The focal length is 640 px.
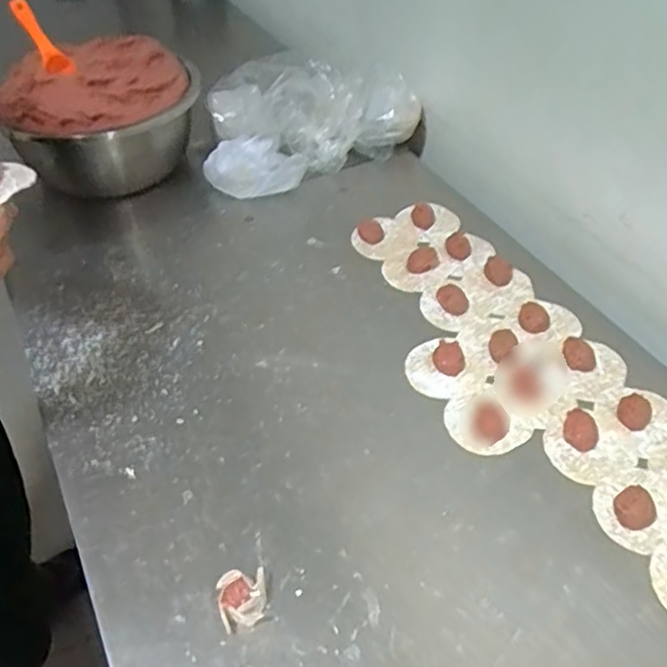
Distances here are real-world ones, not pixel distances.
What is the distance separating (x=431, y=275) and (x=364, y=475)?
286 mm

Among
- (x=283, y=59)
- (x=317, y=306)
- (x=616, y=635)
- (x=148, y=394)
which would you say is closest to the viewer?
(x=616, y=635)

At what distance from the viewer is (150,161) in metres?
0.90

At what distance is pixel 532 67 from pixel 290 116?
1.117ft

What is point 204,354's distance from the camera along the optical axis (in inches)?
27.60

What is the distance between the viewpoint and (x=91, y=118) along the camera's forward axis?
83.3 cm

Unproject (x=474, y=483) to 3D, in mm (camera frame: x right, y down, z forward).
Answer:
(130, 138, 590)

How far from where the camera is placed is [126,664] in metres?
0.49

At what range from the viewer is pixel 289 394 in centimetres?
66.8

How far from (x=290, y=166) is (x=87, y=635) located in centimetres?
94.3

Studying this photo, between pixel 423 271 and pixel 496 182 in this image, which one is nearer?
pixel 423 271

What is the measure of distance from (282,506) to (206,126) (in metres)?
0.56

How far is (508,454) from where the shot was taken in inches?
24.05

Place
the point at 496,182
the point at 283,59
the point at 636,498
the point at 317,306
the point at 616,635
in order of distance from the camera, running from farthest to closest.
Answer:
the point at 496,182
the point at 283,59
the point at 317,306
the point at 636,498
the point at 616,635

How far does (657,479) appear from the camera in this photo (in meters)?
0.59

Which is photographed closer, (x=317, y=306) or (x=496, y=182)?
(x=317, y=306)

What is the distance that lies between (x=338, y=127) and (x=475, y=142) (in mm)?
215

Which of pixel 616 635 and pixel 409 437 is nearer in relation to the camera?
pixel 616 635

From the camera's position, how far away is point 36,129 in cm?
83.5

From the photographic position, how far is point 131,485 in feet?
1.96

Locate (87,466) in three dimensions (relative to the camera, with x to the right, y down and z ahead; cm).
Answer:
(-23.4, 12.7, 60.9)

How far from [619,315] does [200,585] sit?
1.795 ft

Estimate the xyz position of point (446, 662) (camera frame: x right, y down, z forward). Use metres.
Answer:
(0.085, 0.249, 0.483)
